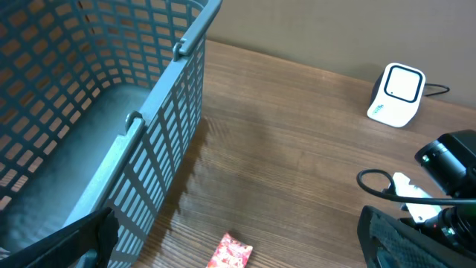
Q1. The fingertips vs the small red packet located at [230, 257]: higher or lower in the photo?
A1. higher

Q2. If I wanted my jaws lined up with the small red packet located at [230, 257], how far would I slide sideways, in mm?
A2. 11 to the left

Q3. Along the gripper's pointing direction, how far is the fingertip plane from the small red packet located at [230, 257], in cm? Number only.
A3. 17.8

